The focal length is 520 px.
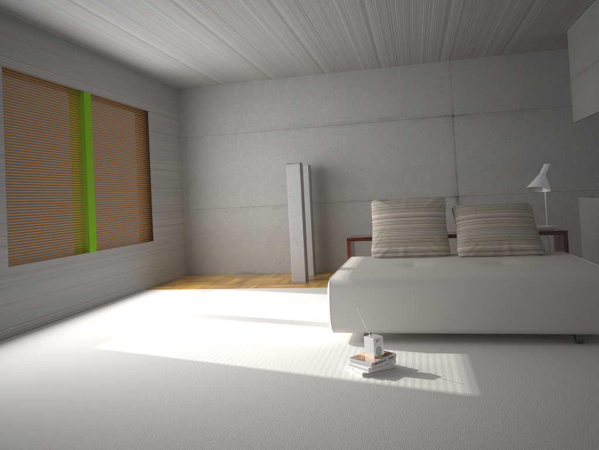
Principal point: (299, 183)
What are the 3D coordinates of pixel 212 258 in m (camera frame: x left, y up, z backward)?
(1.45, -1.25, -8.60)

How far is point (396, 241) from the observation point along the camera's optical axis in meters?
5.28

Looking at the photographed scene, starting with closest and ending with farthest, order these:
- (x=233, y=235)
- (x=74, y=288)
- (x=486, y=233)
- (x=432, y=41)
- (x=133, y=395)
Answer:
(x=133, y=395)
(x=486, y=233)
(x=74, y=288)
(x=432, y=41)
(x=233, y=235)

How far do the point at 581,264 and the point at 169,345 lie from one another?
3.47m

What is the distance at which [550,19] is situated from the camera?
614cm

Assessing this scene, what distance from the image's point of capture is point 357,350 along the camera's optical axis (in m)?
3.94

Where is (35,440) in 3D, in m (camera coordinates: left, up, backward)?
(1.35, -1.32, -2.66)

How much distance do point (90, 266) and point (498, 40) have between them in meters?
5.95

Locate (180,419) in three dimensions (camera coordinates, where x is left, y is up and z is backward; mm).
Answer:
(651, -1289, -2826)

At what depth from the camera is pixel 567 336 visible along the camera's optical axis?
403 cm

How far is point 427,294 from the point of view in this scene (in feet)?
13.0

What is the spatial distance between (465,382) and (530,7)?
432 centimetres

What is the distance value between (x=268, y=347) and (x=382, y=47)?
4.40m

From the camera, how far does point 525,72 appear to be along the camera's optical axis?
299 inches

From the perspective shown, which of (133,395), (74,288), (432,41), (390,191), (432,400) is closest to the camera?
(432,400)

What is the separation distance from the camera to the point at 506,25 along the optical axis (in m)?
6.27

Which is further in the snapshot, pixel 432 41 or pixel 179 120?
pixel 179 120

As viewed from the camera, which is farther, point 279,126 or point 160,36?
point 279,126

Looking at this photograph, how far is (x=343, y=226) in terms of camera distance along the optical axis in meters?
8.13

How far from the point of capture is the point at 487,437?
2.45 metres

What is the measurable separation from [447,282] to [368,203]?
4.13 meters

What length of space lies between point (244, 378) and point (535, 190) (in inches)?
151

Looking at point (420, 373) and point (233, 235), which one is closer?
point (420, 373)
